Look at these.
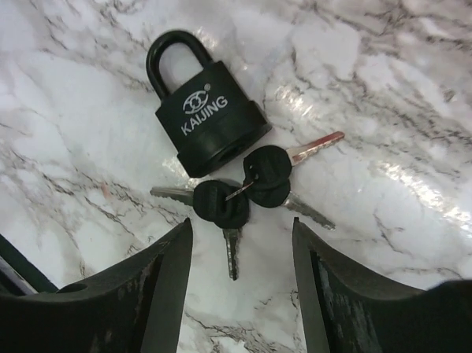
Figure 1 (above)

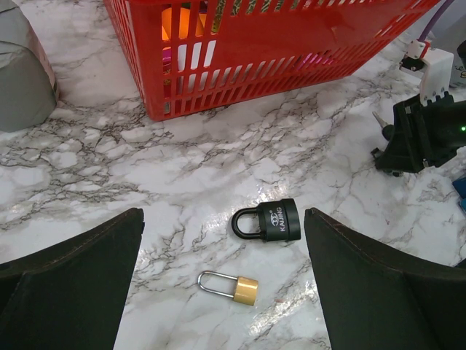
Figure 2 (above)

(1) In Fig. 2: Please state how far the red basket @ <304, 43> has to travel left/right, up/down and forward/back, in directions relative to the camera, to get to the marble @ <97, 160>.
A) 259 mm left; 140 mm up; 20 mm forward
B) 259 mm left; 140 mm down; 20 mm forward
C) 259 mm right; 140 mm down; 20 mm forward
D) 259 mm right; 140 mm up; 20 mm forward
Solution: B
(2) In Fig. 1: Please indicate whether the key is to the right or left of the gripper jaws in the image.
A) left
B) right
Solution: B
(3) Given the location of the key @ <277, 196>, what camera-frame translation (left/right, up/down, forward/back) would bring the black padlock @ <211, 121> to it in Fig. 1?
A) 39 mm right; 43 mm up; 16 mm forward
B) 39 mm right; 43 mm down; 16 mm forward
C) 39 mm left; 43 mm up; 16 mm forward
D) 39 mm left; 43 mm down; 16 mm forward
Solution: B
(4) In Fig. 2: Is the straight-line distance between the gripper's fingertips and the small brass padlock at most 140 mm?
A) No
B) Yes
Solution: A
